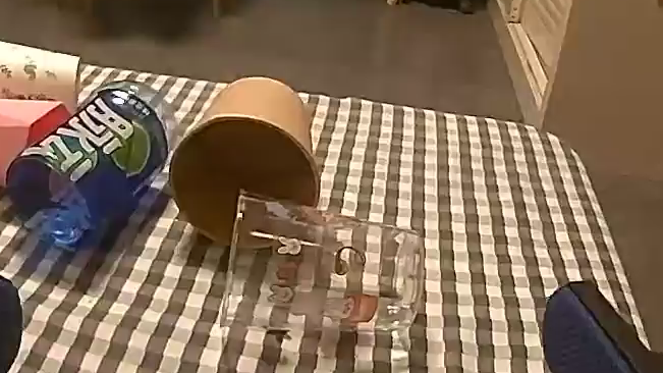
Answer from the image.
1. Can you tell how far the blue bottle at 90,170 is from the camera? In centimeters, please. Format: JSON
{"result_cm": 34.1}
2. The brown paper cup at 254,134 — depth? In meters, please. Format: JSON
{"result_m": 0.387}
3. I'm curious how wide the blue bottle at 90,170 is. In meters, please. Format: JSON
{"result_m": 0.067}
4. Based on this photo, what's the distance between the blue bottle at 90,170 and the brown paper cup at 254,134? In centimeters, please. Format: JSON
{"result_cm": 10.4}
